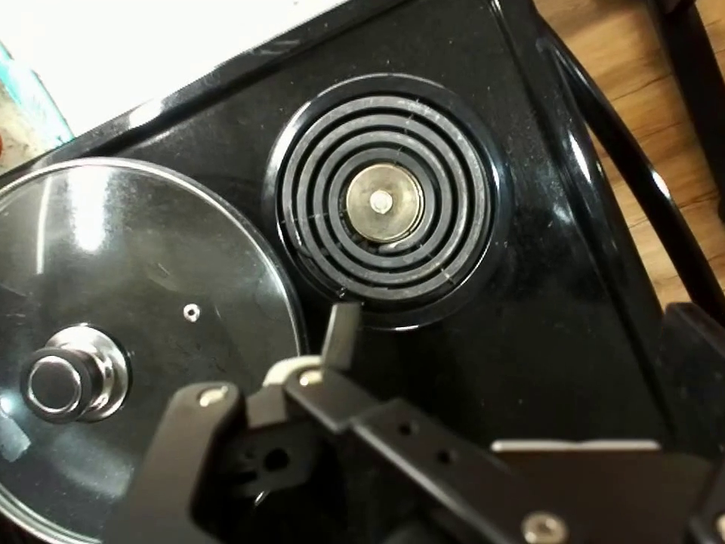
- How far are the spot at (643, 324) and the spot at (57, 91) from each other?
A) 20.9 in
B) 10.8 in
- A
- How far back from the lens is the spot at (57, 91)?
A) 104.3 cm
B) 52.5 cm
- B
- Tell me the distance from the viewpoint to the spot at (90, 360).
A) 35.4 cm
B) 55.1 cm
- A
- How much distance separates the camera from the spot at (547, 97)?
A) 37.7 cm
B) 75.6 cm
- A
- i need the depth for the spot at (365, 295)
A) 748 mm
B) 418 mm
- B
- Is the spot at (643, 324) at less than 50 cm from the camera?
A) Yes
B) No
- A
